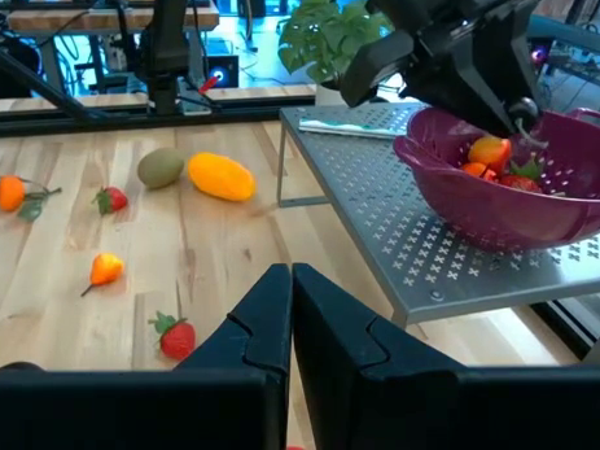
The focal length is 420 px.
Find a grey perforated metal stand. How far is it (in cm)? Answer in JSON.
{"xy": [443, 279], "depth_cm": 27.4}
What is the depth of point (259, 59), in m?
3.678
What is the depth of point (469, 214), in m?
0.255
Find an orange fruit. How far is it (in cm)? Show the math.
Pixel: (11, 186)
Endpoints: (9, 175), (9, 210)
Size in pixels = 210 − 175 = 35 px
Real size ≈ 4.6 cm
Depth = focal length × real size ÷ size in pixels = 420 × 4.6 ÷ 35 = 55.2 cm
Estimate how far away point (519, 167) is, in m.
0.327
